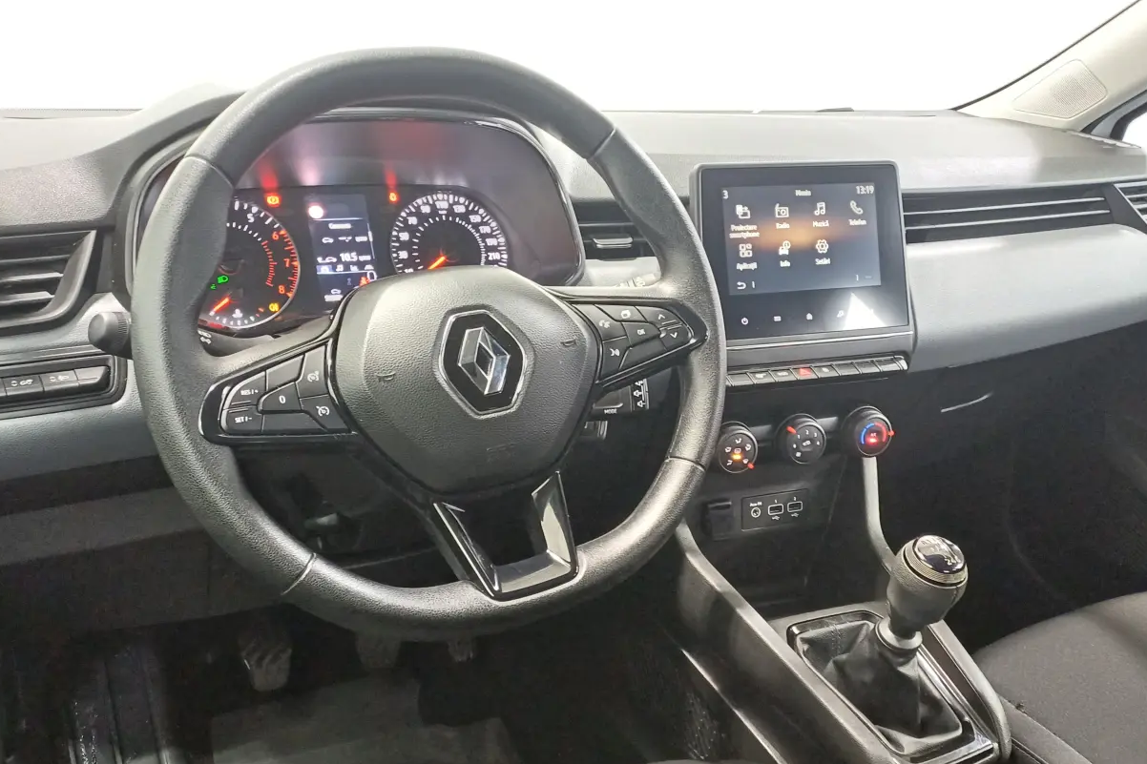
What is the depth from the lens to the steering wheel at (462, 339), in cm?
62.9
